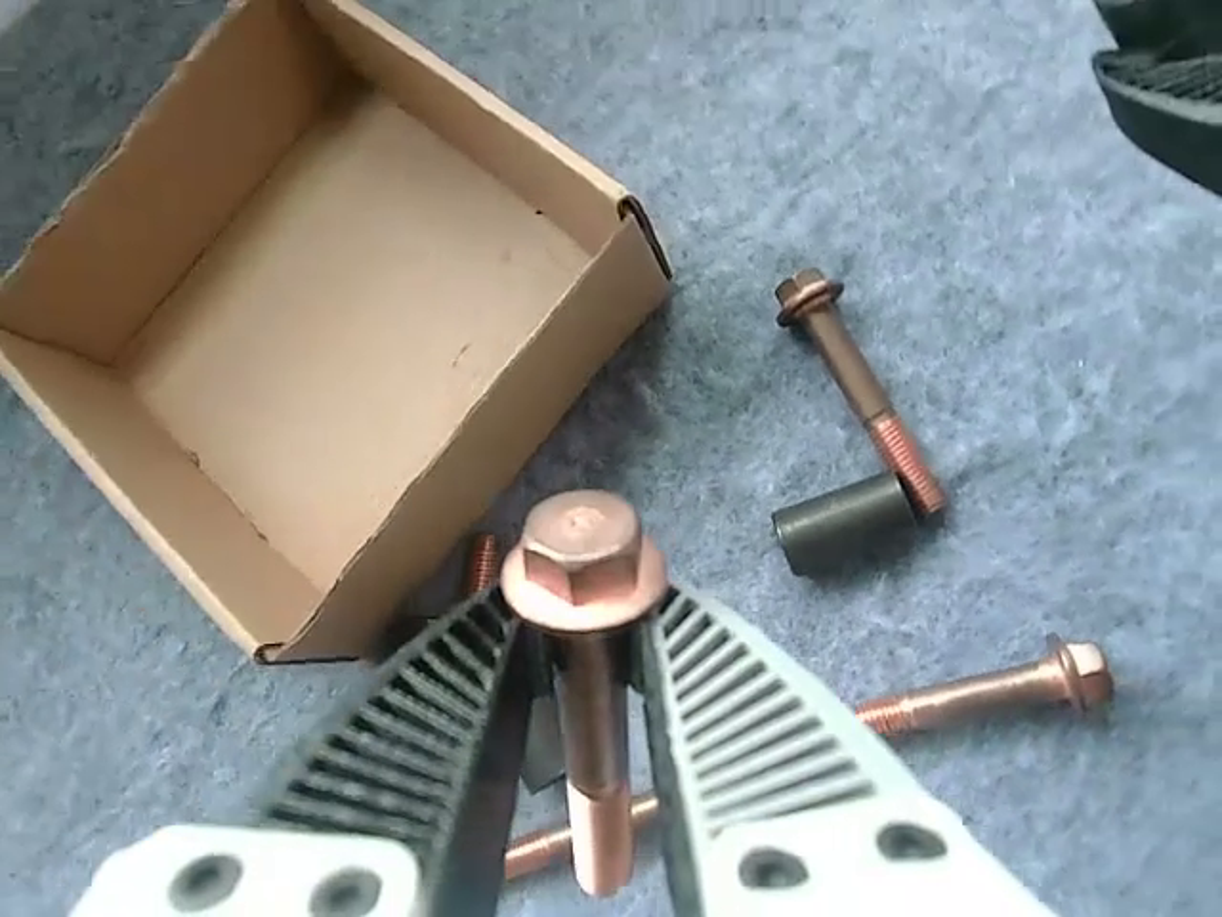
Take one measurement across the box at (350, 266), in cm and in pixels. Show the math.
Real span ≈ 15.0 cm
Opposite edges: (134, 526), (493, 96)
Span in pixels = √((493 - 134)² + (526 - 96)²) = 560 px
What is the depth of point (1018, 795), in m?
0.21
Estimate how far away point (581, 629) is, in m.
0.11
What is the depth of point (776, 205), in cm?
26.2
